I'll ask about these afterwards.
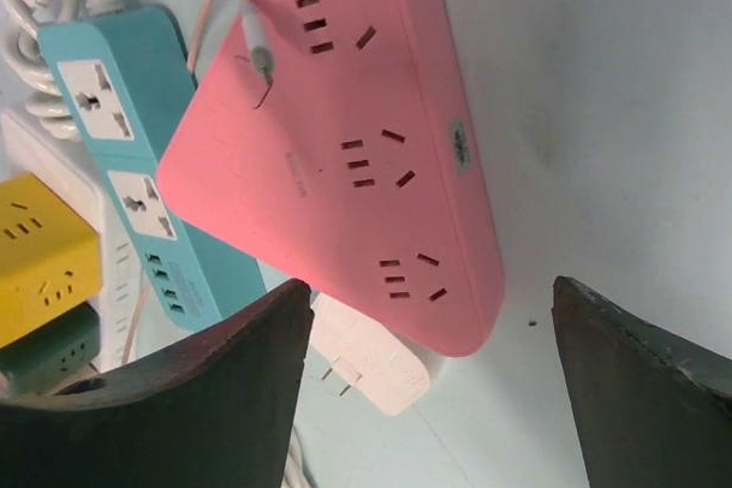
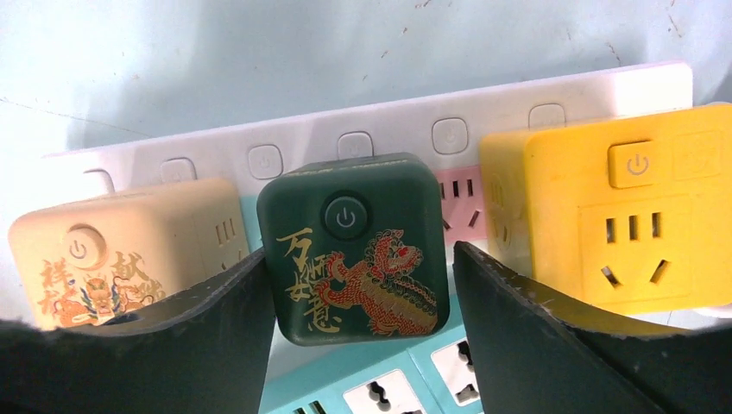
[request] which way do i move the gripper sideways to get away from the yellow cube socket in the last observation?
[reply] Left
